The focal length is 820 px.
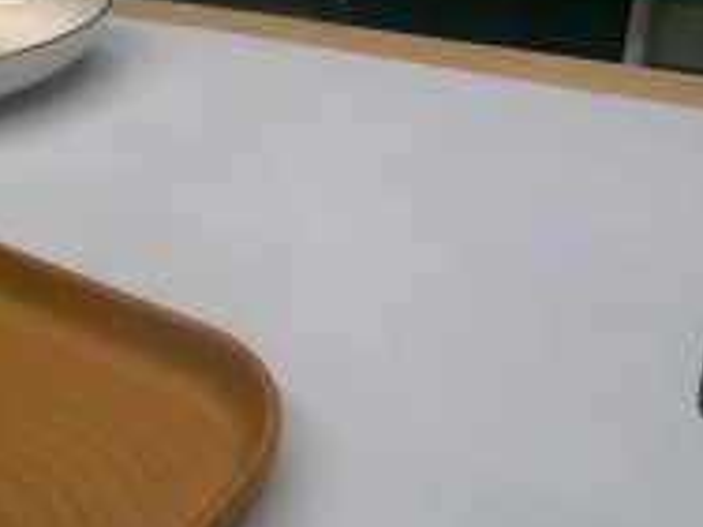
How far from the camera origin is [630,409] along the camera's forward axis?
0.20 metres

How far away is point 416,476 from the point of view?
0.575ft

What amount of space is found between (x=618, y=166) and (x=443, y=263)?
0.313 feet

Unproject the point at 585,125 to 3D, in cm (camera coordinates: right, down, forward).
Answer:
(9.0, -5.5, 33.1)

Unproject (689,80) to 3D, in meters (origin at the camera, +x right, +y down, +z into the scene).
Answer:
(0.169, -0.094, 0.431)

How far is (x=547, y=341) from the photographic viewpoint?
21.5 cm

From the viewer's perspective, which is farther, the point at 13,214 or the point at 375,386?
the point at 13,214

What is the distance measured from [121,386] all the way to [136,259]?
0.06m

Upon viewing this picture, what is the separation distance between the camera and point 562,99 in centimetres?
35.4

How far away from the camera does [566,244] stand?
0.26 m

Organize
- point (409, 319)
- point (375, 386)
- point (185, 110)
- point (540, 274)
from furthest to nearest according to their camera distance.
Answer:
point (185, 110) → point (540, 274) → point (409, 319) → point (375, 386)

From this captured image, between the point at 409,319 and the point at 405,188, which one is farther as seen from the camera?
the point at 405,188

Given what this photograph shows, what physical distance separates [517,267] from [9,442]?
0.481 feet

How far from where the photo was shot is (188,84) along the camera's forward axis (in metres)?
0.36

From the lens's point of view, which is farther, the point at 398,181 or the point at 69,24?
the point at 69,24

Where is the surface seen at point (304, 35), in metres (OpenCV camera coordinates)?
(-0.029, -0.140, 0.493)

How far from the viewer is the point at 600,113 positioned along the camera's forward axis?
34.1 cm

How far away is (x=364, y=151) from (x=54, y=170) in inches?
4.58

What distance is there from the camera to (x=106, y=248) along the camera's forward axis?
24.6 cm

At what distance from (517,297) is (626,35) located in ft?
4.75

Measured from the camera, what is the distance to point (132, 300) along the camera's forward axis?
198mm

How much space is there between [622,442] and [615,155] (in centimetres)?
15.0

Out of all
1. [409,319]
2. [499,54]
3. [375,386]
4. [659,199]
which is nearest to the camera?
[375,386]
